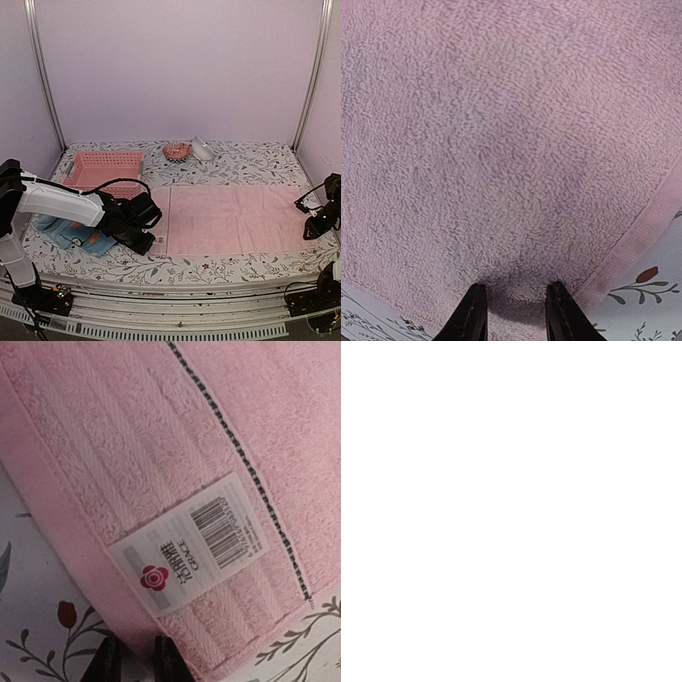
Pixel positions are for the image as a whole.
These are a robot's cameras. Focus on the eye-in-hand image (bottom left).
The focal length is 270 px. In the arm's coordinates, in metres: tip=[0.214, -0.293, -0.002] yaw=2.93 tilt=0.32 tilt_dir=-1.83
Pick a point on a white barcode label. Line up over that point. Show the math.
White barcode label: pixel (192, 543)
Going straight down, the gripper lands at: (138, 646)
Error right in the picture ~ 0.018 m
Error up in the picture ~ 0.041 m
Picture right, in the arm's axes = (cos(yaw), sin(yaw)) = (cos(2.93), sin(2.93)) = (-0.978, 0.210)
Picture up, in the arm's axes = (-sin(yaw), cos(yaw)) = (-0.210, -0.978)
Move = error right * picture right + error up * picture up = 0.018 * (-0.978, 0.210) + 0.041 * (-0.210, -0.978) = (-0.026, -0.036) m
New position = tip + move = (0.214, -0.293) + (-0.026, -0.036) = (0.188, -0.329) m
Distance to move = sqrt((-0.026)**2 + (-0.036)**2) = 0.044 m
Already lined up (within 0.02 m)? 0.044 >= 0.02, so no
